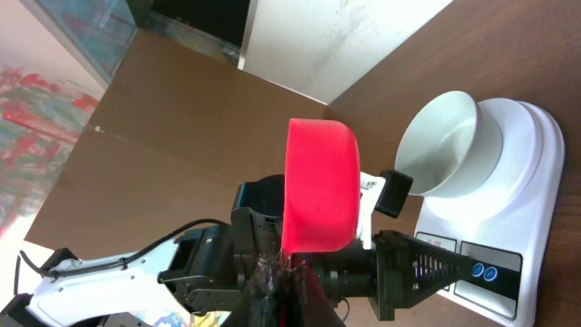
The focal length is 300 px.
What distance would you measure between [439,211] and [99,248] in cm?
101.5

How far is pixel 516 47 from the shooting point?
0.379 m

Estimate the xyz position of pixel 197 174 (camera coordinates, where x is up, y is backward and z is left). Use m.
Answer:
(-0.039, -1.061, 0.325)

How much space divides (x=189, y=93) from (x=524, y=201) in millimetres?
1053

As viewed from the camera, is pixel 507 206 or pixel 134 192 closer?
pixel 507 206

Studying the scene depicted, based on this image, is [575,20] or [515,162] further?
[575,20]

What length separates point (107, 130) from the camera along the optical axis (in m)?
1.018

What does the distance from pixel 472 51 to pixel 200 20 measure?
98.2 cm

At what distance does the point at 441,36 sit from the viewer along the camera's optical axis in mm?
562

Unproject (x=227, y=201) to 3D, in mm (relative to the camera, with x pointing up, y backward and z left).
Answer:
(-134, -1066, 221)

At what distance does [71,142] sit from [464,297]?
2749mm

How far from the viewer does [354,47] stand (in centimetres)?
81.3

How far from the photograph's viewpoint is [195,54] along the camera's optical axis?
1131mm

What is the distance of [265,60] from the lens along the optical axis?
1035mm

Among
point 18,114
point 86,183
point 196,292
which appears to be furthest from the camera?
point 18,114

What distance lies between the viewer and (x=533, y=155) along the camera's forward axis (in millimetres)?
266

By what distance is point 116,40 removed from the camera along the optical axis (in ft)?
8.060

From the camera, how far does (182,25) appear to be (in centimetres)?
115.6

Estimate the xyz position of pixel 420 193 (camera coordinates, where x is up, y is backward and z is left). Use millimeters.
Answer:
(-30, -309, -133)

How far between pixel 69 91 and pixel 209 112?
1.958 meters

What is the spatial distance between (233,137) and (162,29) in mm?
497

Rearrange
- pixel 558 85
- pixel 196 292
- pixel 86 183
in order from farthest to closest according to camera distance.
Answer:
pixel 86 183 > pixel 558 85 > pixel 196 292

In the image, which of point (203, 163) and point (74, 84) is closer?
point (203, 163)
